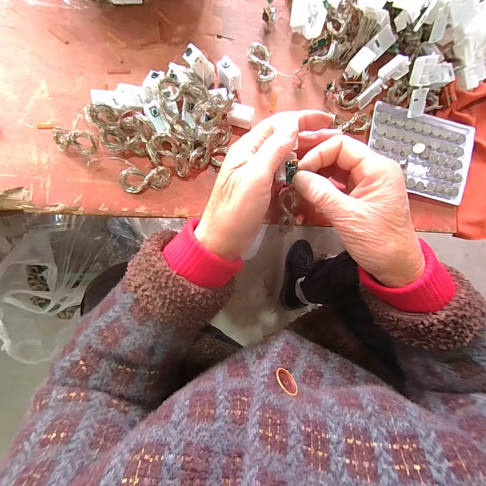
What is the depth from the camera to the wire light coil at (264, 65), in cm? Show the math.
Edges: (255, 42), (285, 77)
Real span across the line of sight: about 5.1 cm
Span in the image = sqrt((285 - 255)^2 + (77 - 42)^2) = 46 px
Focal length: about 230 px
Depth = focal length * real span / span in the image = 230 * 5.1 / 46 = 25.5 cm
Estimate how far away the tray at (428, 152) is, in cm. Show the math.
Edges: (368, 139), (469, 167)
Real span across the line of sight: about 12.1 cm
Span in the image = sqrt((469 - 368)^2 + (167 - 139)^2) = 105 px
Depth = focal length * real span / span in the image = 230 * 12.1 / 105 = 26.5 cm
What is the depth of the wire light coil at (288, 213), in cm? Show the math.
Edges: (288, 185), (288, 232)
Real span across the line of sight: about 4.9 cm
Span in the image = 232 - 185 = 47 px
Depth = focal length * real span / span in the image = 230 * 4.9 / 47 = 24.0 cm
